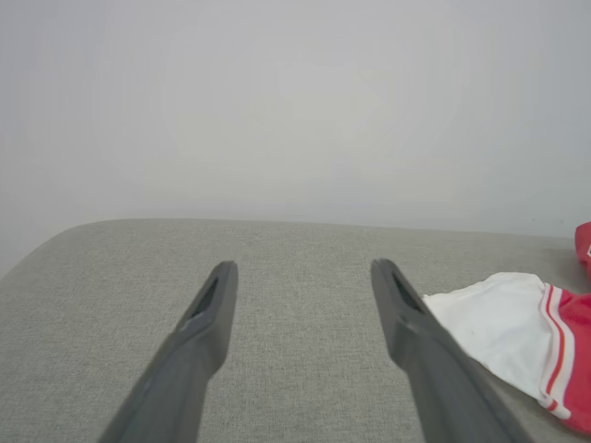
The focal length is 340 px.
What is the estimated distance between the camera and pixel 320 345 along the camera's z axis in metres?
0.273

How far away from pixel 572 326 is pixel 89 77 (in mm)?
647

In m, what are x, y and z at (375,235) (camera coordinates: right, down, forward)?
(0.107, 0.019, 0.447)

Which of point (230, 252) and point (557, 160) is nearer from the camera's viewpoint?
point (230, 252)

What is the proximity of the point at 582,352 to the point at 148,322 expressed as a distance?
35.3 cm

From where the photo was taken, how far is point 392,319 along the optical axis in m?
0.080

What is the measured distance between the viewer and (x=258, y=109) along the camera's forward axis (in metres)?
0.530

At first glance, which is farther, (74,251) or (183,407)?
(74,251)

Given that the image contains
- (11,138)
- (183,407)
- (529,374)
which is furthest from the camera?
(11,138)

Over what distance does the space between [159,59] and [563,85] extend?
65.4 cm

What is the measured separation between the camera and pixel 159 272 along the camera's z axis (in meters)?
0.361

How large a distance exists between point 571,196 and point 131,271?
796 millimetres

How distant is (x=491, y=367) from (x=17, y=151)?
27.15 inches

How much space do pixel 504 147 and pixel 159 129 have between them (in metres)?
0.593

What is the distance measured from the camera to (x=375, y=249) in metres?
0.412

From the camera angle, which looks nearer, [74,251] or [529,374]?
[529,374]

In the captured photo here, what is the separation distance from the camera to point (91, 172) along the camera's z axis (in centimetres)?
55.6

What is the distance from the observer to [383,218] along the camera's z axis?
63.7 cm

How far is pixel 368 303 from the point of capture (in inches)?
12.52

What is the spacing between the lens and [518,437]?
51 mm

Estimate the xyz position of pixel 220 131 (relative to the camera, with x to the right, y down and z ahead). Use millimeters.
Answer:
(-120, -144, 541)

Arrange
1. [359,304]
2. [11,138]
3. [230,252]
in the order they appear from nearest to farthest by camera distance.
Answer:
[359,304] < [230,252] < [11,138]

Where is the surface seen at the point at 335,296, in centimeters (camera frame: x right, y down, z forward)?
(3.8, 7.3, 32.6)
